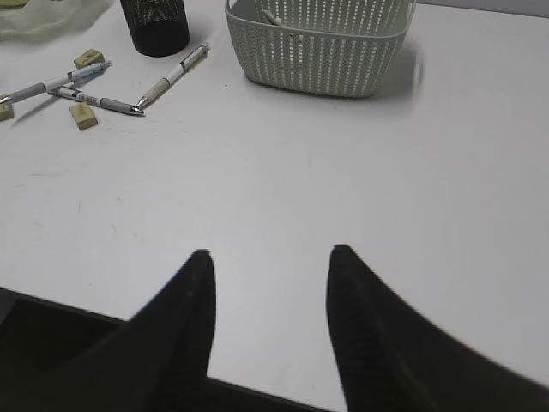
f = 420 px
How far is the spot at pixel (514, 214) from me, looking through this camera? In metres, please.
About 0.398 metres
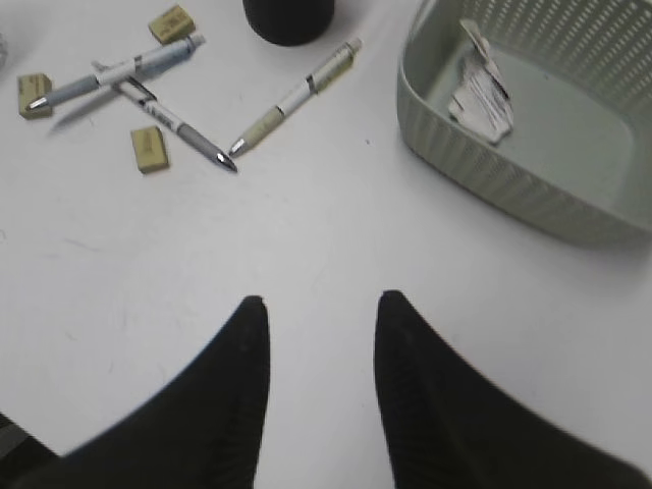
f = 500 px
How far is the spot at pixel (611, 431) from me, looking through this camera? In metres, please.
About 0.351 metres
